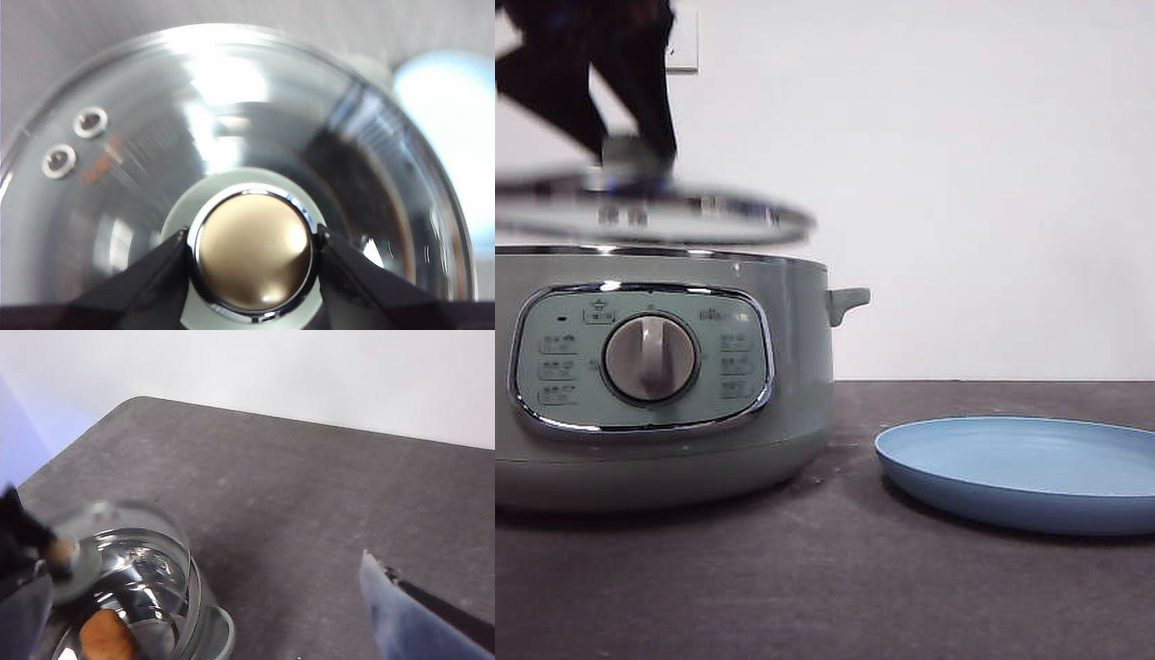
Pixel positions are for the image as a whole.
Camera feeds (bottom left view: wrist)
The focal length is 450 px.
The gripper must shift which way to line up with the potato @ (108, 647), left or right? Left.
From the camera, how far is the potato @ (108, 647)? 0.468 meters.
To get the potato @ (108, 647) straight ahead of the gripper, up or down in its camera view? Down.
